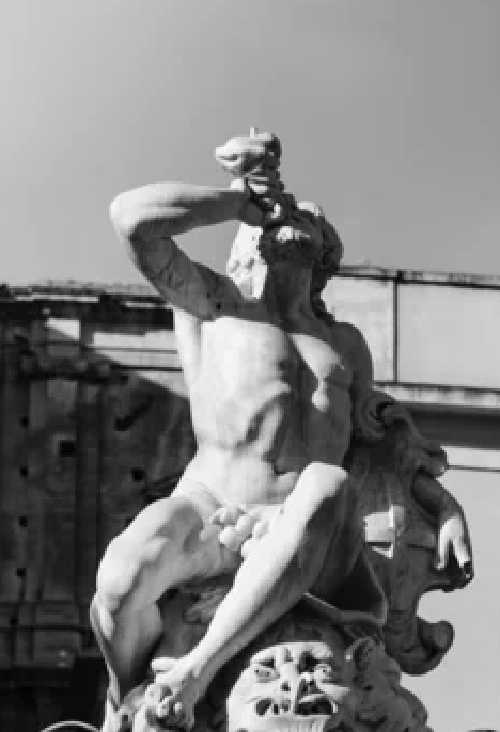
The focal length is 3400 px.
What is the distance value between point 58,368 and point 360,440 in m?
21.6

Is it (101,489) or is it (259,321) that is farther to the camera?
(101,489)

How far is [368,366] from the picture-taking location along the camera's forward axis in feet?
43.2

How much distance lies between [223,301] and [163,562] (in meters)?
1.18

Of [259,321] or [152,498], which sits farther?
[152,498]

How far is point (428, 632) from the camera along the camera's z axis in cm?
1287

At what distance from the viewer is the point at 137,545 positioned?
12006 mm

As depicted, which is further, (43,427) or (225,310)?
(43,427)

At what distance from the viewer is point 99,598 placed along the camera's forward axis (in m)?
12.1

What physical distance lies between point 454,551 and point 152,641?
1.40 m

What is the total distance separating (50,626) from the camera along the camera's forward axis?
108 feet

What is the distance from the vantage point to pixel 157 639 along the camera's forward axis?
39.7 ft

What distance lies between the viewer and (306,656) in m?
11.9

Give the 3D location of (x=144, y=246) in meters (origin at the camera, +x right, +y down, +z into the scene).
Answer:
(-0.39, -0.44, 12.44)

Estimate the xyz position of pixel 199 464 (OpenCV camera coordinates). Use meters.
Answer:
(-0.19, 0.36, 12.56)

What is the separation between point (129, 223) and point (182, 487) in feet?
3.26

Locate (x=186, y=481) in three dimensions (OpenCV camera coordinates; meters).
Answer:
(-0.23, 0.42, 12.50)

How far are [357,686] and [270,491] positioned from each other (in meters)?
0.88

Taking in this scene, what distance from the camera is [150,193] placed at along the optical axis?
1236cm

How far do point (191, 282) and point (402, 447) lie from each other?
3.64ft

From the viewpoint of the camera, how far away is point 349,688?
11.8 metres
